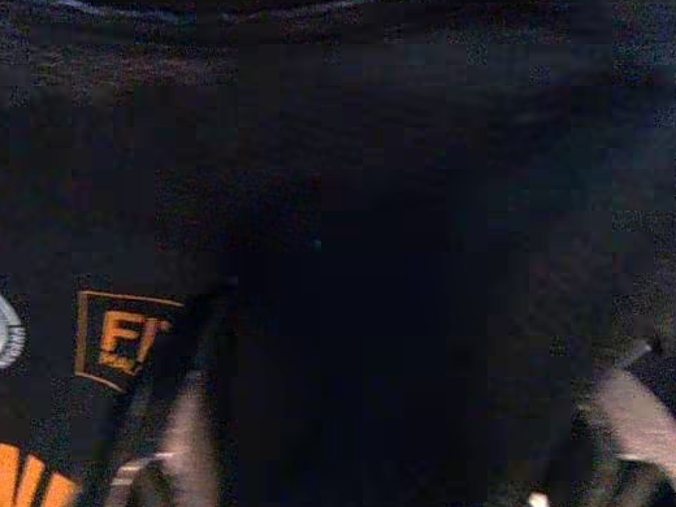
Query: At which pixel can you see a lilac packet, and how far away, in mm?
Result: I don't see the lilac packet anywhere in the frame.
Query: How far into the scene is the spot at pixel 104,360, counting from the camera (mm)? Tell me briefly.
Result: Maybe 112 millimetres.
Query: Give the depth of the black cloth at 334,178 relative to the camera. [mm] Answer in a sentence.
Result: The black cloth at 334,178 sits about 88 millimetres away.
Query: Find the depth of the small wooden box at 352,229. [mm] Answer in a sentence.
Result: I can't answer that: there isn't a small wooden box in the photo.
